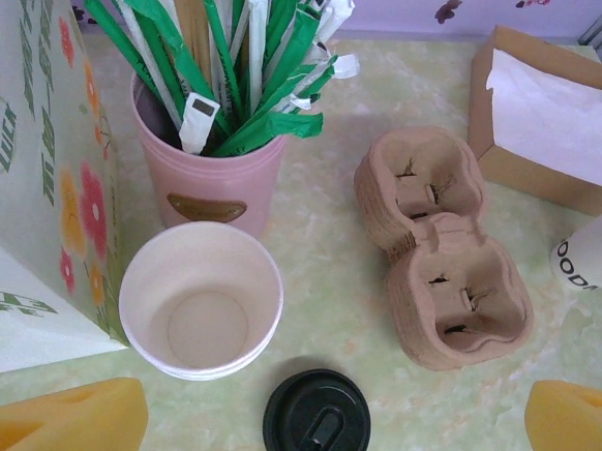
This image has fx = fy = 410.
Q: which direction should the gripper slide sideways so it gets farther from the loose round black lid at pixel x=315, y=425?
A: Right.
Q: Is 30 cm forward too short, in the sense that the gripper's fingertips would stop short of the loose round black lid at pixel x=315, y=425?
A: No.
